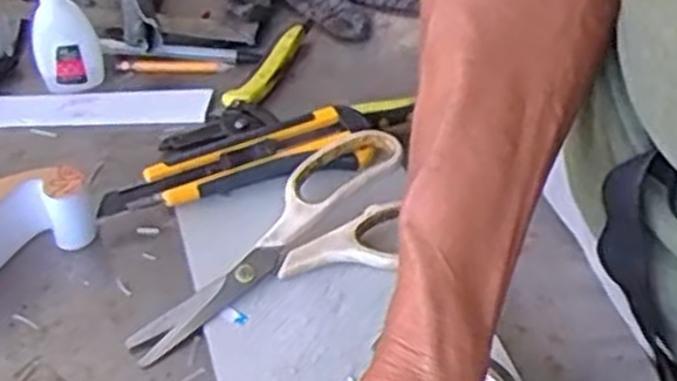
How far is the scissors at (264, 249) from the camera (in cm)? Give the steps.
Edges: (130, 349), (381, 131)
Actual size across the line of sight: about 17.8 cm
Apparent size = sqrt((381 - 130)^2 + (349 - 131)^2) = 332 px
Focal length: about 870 px
Depth = focal length * actual size / apparent size = 870 * 17.8 / 332 = 46.6 cm
